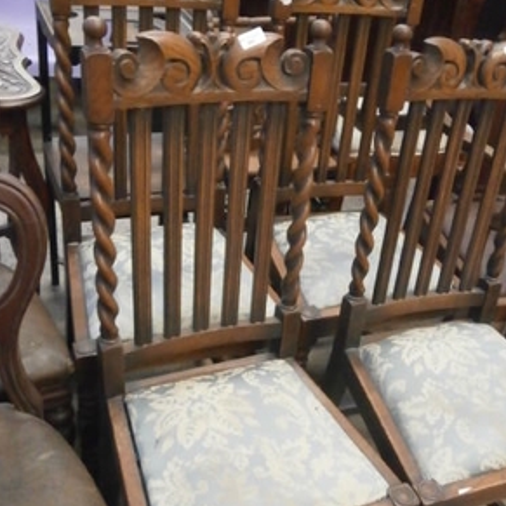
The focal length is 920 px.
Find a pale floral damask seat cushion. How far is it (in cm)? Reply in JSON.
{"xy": [244, 461], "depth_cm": 137.5}
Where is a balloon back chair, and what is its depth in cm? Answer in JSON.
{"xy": [33, 503], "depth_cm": 127.0}
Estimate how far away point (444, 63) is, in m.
1.42
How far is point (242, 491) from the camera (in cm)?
134.0
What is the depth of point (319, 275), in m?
1.77
